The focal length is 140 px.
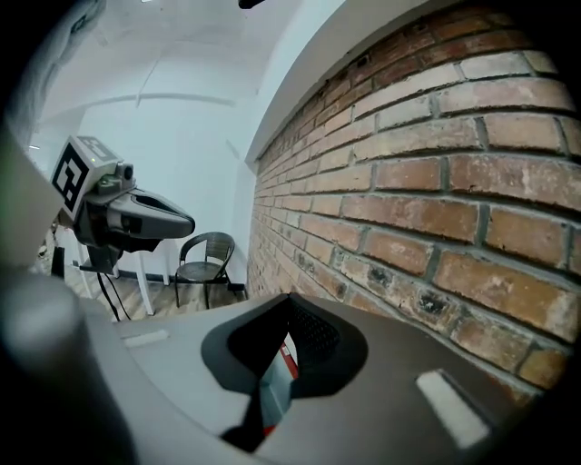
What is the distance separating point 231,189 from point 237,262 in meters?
0.768

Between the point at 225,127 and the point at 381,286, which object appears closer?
the point at 381,286

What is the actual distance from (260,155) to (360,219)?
46.63 inches

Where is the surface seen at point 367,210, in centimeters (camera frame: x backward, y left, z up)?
(-23.3, -13.9, 3.2)

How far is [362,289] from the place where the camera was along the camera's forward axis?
0.223m

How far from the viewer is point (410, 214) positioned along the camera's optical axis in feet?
0.529

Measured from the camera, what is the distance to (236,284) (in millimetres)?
1424

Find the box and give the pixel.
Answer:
(275,382)

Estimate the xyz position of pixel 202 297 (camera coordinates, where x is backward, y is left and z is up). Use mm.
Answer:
(-1188, 919, -728)

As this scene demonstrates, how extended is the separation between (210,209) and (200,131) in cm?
83.6

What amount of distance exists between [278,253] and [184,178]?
4.178ft

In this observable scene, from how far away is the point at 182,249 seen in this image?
1072mm

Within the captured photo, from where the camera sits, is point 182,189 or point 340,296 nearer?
point 340,296

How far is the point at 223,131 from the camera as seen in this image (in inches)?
46.19

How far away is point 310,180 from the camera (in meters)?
0.414

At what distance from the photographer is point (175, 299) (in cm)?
102.3

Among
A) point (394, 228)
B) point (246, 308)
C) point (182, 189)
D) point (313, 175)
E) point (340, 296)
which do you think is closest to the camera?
point (246, 308)

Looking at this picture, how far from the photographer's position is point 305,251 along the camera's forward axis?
16.19 inches
